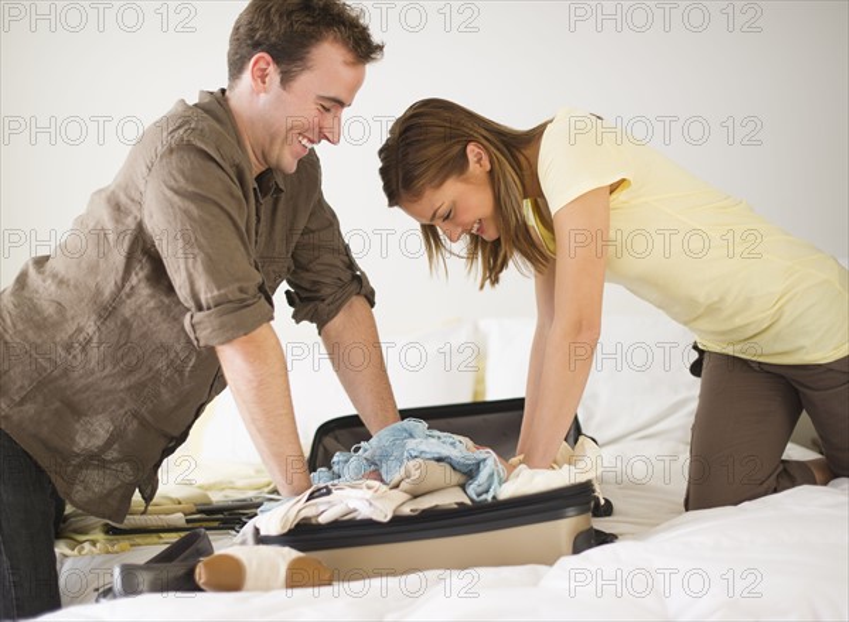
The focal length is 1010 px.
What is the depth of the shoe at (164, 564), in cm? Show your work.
Opposite edges: (96, 600), (213, 546)
True size across the line of sight ≈ 16.7 cm
Size in pixels = √((213 − 96)² + (600 − 546)²) = 129 px
Depth = focal length × true size / size in pixels = 1010 × 16.7 / 129 = 130.8 cm
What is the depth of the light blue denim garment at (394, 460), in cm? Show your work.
Opposite edges: (313, 471), (500, 490)
True size across the line of sight ≈ 29.4 cm
Size in pixels = √((500 − 313)² + (490 − 471)²) = 188 px
Depth = focal length × true size / size in pixels = 1010 × 29.4 / 188 = 157.9 cm
